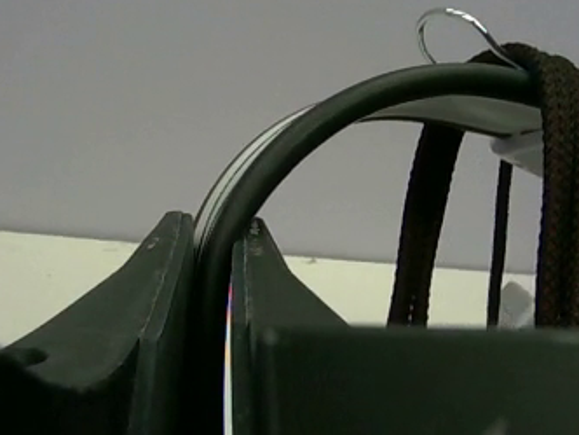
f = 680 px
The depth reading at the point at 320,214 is 36.1 inches.
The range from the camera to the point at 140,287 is 4.0 inches.
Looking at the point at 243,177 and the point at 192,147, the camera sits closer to the point at 243,177.
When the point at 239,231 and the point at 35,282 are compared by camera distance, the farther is the point at 35,282.
